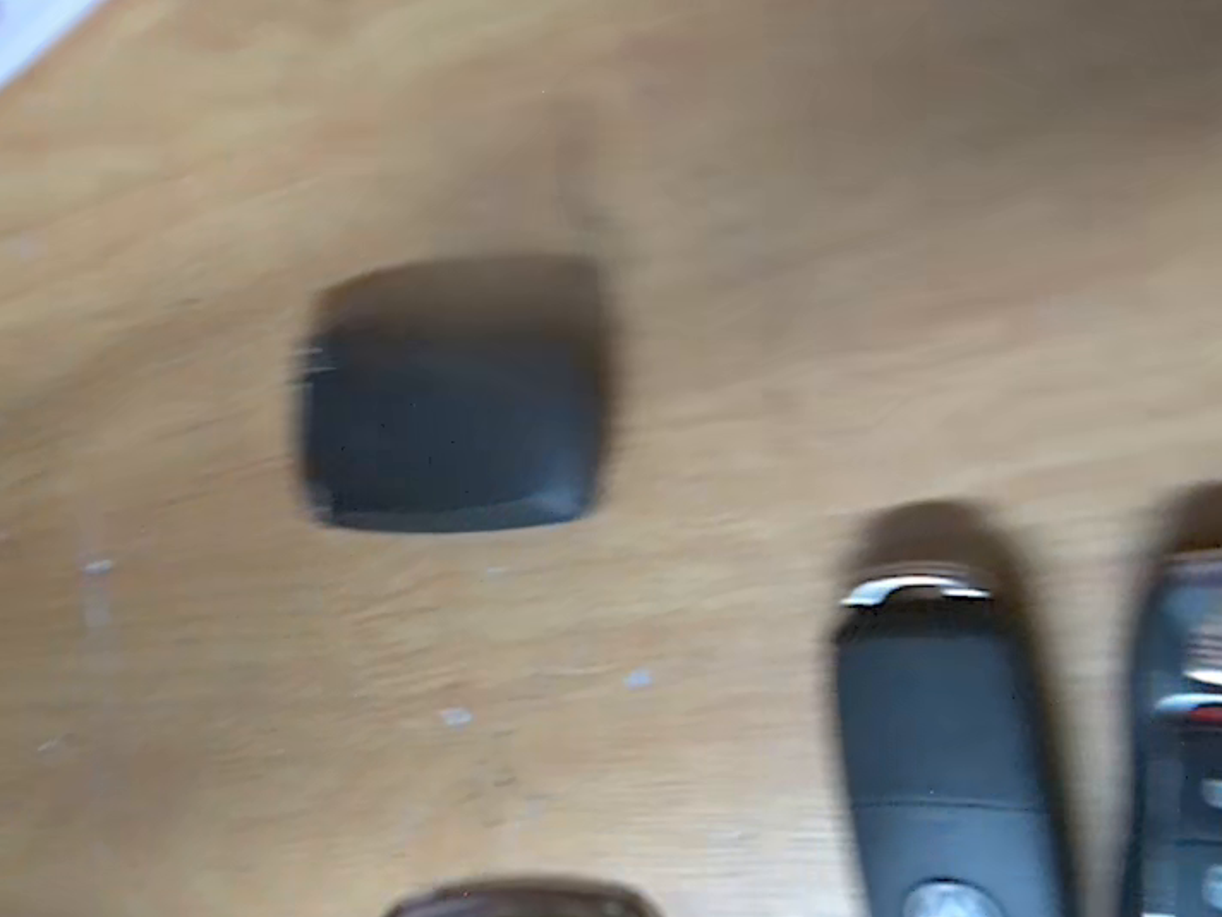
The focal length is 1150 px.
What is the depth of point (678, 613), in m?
0.216
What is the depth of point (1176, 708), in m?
0.159
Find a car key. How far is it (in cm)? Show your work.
Pixel: (951, 795)
Edge pixels: (851, 817), (1050, 782)
Size in pixels = sqrt((1050 - 851)**2 + (817 - 782)**2) = 202 px
True size ~ 3.0 cm
Distance from the camera = focal length * true size / size in pixels = 1150 * 3.0 / 202 = 17.1 cm
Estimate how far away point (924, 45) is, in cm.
17.6
